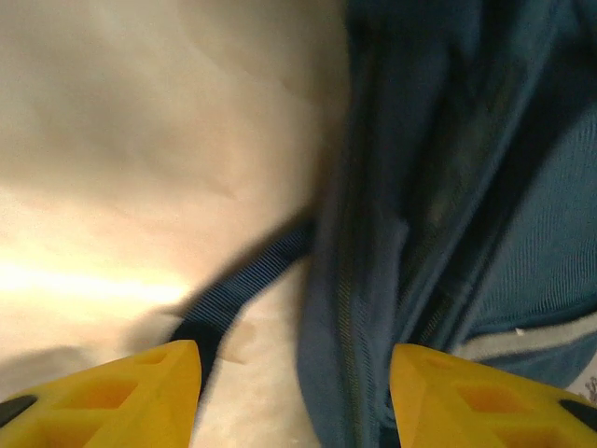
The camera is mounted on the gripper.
Input: Assess if the blue fabric at 373,308 is at a larger distance from the camera than the strap at 242,281.
(A) Yes
(B) No
Output: B
Input: For this image, determine the depth of the surface at 134,100.
(A) 107 millimetres
(B) 213 millimetres
(C) 427 millimetres
Output: A
Input: I need the actual distance from the blue fabric at 373,308 to the surface at 282,52, not the on-screen one.
(A) 94 millimetres
(B) 51 millimetres
(C) 15 millimetres
(D) 28 millimetres
Output: A
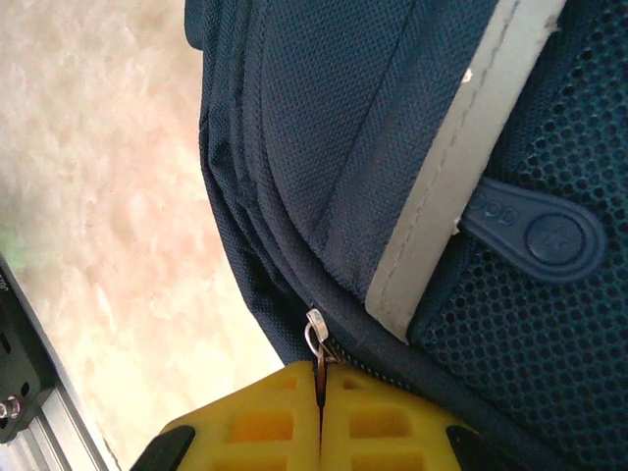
Input: Assess if the backpack at 392,128 is at a larger distance from the camera than the surface at 243,318.
(A) No
(B) Yes
Output: A
Input: For this image, determine the depth of the surface at 359,404.
(A) 38 millimetres
(B) 11 millimetres
(C) 20 millimetres
(D) 71 millimetres
Output: D
Input: I need the actual distance from the backpack at 392,128 to the surface at 279,184, not the on-screen one.
(A) 18 millimetres
(B) 30 millimetres
Output: B
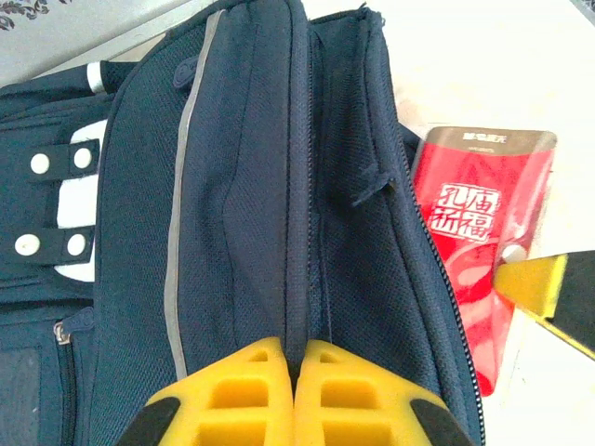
Input: Assess if the surface at 545,430 is at a larger distance from the camera than the surface at 582,341.
(A) Yes
(B) No
Output: A
Input: For this image, determine the depth of the surface at 503,409.
(A) 216 millimetres
(B) 459 millimetres
(C) 315 millimetres
Output: C
Input: I need the actual distance from the surface at 58,284 to the surface at 567,15, not the on-screen one.
(A) 591 millimetres
(B) 271 millimetres
Output: A
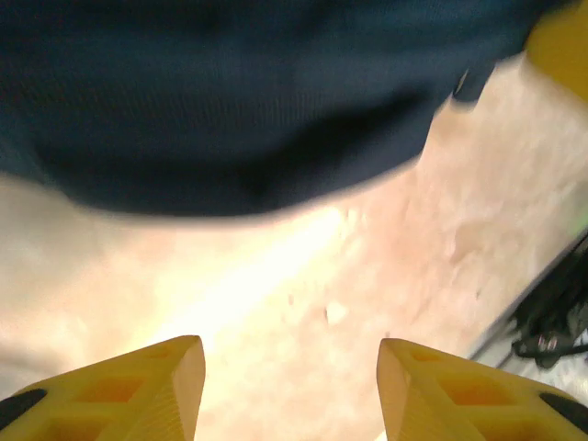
Input: Assess if the surface at 145,356 is at a larger distance from the camera than the surface at 294,240.
(A) Yes
(B) No
Output: B
Input: For this image, determine the depth of the surface at 556,328.
(A) 645 millimetres
(B) 2942 millimetres
(C) 1378 millimetres
(D) 302 millimetres
Output: D
Input: I need the actual distance from the surface at 294,240 to the surface at 330,260, not the on-screen one.
Output: 26 millimetres
